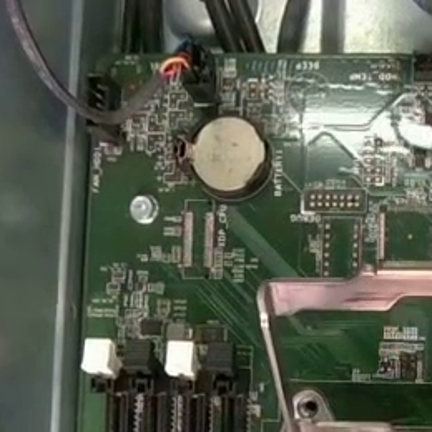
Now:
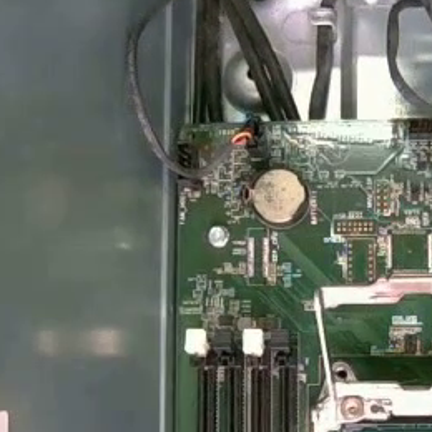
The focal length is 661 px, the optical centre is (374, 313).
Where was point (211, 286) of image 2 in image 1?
[132, 279]
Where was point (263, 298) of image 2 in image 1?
[203, 297]
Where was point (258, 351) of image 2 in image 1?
[189, 372]
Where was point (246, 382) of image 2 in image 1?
[176, 415]
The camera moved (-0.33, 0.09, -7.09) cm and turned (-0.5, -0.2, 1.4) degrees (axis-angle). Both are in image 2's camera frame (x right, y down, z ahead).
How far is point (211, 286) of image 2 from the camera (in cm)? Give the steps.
Same point in image 1: (132, 279)
Lens distortion: small
With the camera's turn undone = (132, 279) rotated by (0.5, 0.2, -1.4) degrees = (134, 279)
Disparity in x = 134 − 211 = -77 px
Pixels from centre = 134 − 374 = -240 px
Depth = (focal length × move right − pixels from centre × move ahead) ÷ disparity = (661 × (-0.33) − (-240) × (-7.09)) ÷ (-77) = (-218.13 − 1701.6) ÷ (-77) = -1919.73 ÷ (-77) = 24.9 cm
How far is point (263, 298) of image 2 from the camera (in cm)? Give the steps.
Same point in image 1: (203, 297)
Lens distortion: small
With the camera's turn undone = (203, 297) rotated by (0.5, 0.2, -1.4) degrees = (205, 295)
Disparity in x = 205 − 263 = -58 px
Pixels from centre = 205 − 374 = -169 px
Depth = (focal length × move right − pixels from centre × move ahead) ÷ disparity = (661 × (-0.33) − (-169) × (-7.09)) ÷ (-58) = (-218.13 − 1198.21) ÷ (-58) = -1416.34 ÷ (-58) = 24.4 cm
